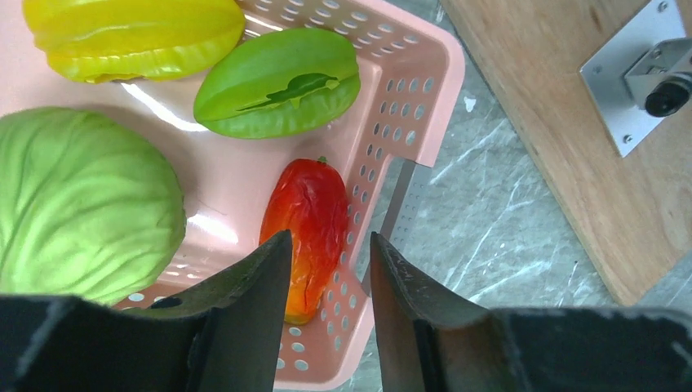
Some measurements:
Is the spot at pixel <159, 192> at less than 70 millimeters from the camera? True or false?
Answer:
False
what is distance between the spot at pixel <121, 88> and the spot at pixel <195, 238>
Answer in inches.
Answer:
4.1 inches
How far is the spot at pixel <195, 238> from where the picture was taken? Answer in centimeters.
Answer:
24.5 centimeters
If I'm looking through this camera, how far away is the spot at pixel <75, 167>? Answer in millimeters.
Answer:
148 millimeters
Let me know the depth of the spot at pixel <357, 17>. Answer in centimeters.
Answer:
16.7 centimeters
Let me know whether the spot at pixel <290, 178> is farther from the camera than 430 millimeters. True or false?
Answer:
False
